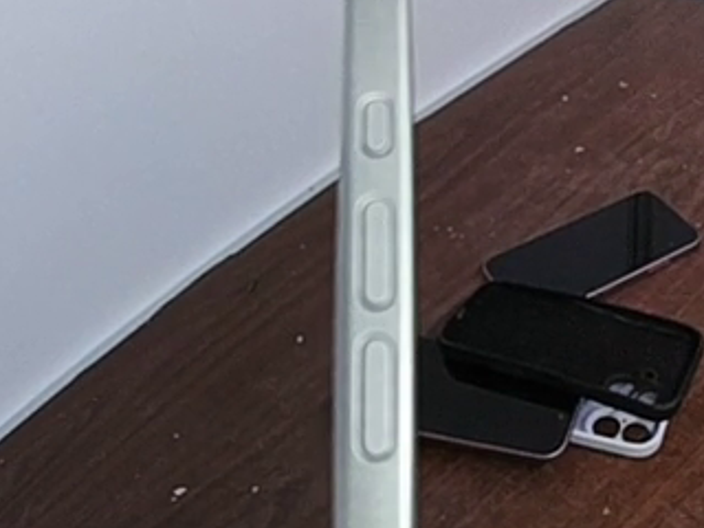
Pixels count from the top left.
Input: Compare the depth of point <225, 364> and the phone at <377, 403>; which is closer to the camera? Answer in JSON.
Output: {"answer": "phone at <377, 403>"}
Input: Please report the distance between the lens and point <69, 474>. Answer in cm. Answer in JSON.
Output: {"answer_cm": 49.7}
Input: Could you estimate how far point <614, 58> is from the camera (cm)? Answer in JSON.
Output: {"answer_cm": 69.4}
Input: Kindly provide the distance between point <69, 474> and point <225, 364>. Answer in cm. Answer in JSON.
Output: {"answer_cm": 14.2}
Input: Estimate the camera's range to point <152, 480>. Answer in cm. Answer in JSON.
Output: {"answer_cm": 46.9}
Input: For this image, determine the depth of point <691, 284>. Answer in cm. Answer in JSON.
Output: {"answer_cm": 45.4}
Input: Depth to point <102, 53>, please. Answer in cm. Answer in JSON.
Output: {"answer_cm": 52.6}
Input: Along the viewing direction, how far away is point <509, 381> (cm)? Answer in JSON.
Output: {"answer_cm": 41.8}
